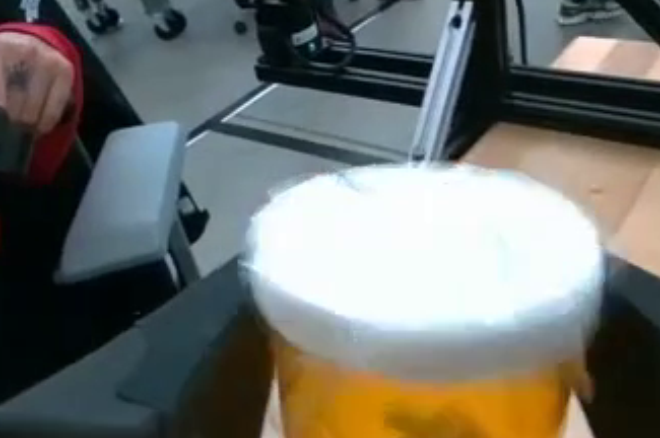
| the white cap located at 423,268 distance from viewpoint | 8.3 cm |
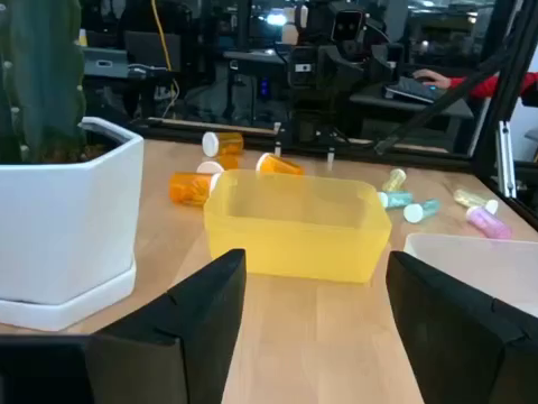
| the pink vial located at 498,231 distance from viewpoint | 48.4 cm |
